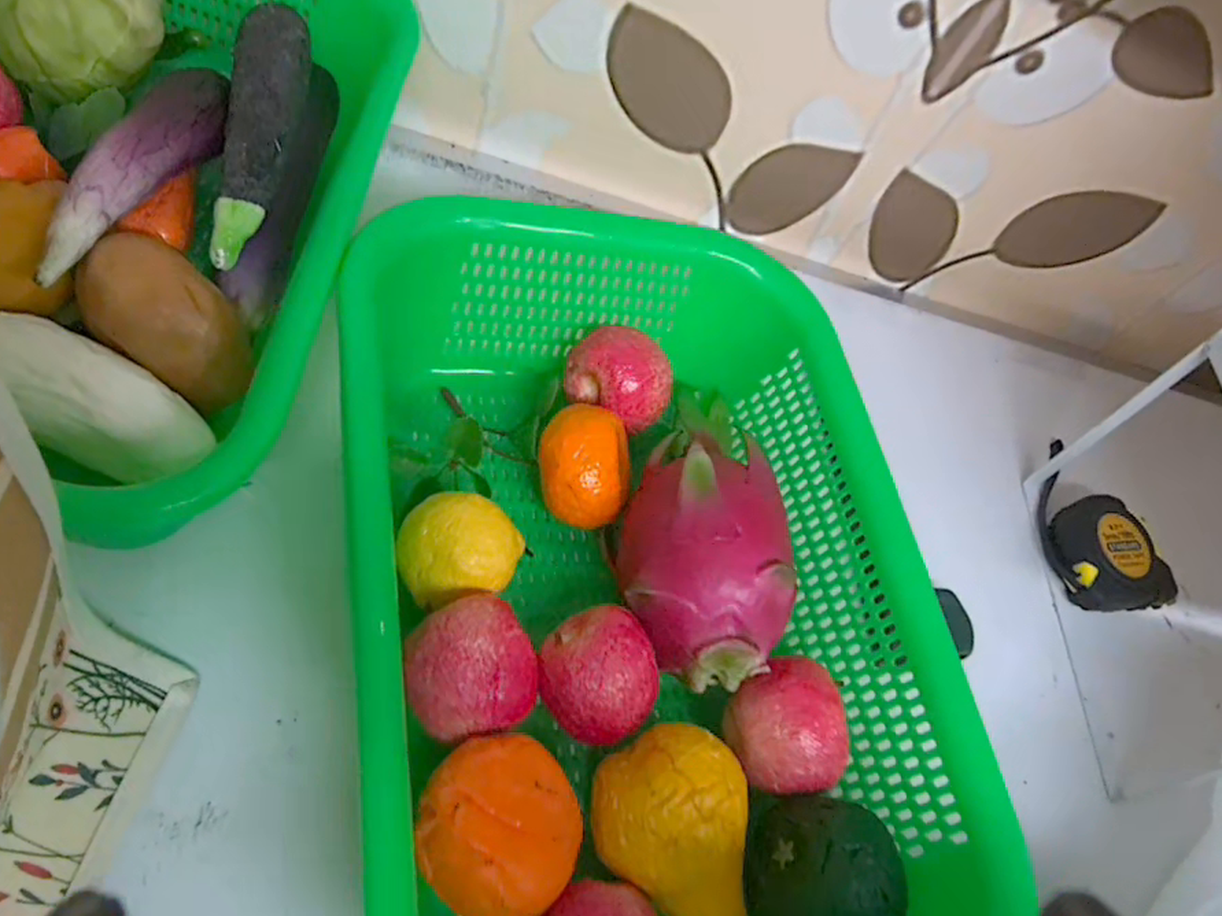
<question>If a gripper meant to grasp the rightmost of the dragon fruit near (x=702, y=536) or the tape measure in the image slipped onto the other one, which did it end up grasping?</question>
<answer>The dragon fruit.</answer>
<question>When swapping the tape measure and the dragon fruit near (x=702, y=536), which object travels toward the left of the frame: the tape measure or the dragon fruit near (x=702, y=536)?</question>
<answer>The tape measure.</answer>
